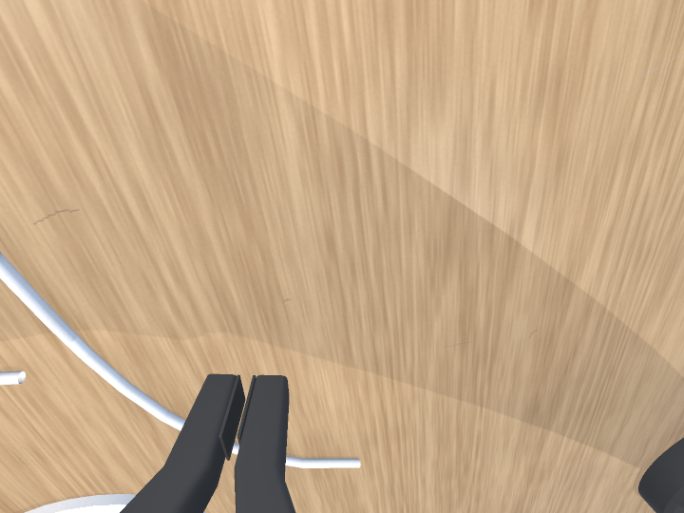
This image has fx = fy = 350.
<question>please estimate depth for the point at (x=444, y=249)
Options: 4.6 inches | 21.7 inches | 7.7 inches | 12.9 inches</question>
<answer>4.6 inches</answer>
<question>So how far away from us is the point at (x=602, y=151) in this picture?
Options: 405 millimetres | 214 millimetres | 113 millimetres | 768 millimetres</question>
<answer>113 millimetres</answer>
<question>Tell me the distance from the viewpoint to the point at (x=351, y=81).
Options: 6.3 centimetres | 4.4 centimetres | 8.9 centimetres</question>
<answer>8.9 centimetres</answer>
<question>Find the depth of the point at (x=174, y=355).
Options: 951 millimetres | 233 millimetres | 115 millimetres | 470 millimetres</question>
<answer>115 millimetres</answer>
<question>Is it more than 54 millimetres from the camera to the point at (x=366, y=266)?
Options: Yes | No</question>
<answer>Yes</answer>
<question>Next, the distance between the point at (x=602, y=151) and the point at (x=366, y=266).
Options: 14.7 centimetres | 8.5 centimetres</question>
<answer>8.5 centimetres</answer>
